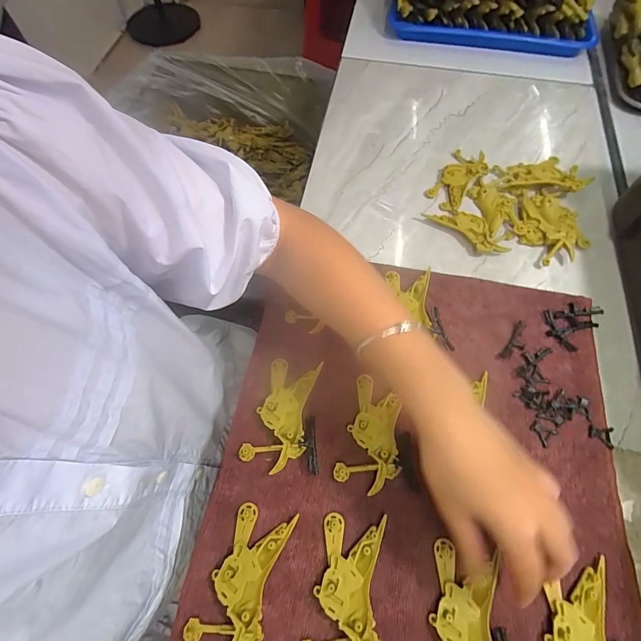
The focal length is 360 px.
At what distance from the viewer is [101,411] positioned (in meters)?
0.214

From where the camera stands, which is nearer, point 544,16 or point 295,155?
point 544,16

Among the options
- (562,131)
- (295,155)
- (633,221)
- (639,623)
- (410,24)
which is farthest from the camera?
(295,155)

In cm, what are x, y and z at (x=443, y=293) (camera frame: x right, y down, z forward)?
(13.4, -2.9, 39.0)

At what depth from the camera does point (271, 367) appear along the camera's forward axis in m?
0.352

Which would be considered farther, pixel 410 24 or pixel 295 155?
pixel 295 155

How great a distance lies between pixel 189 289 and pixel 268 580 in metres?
0.233

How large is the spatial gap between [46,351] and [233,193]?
0.142 metres

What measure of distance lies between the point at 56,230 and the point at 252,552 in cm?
26.2

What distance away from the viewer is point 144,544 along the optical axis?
0.287 meters

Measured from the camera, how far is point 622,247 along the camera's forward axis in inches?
16.20

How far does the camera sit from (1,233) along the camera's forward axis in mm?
163

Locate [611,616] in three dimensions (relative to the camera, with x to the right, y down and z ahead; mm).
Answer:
(219, 223, 269)

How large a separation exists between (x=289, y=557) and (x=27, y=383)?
0.229m

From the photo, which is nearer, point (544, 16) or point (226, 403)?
point (226, 403)

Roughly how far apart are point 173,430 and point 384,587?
20.9 cm

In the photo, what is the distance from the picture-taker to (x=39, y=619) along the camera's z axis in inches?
7.51

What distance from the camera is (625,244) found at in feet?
1.338

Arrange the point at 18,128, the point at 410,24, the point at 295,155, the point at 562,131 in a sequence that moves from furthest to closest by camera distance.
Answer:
the point at 295,155, the point at 410,24, the point at 562,131, the point at 18,128

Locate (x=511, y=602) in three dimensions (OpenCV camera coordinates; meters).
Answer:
(0.146, 0.215, 0.273)

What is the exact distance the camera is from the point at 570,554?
227mm

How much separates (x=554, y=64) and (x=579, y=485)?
0.627 metres

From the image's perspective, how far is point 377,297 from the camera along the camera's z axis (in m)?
0.273
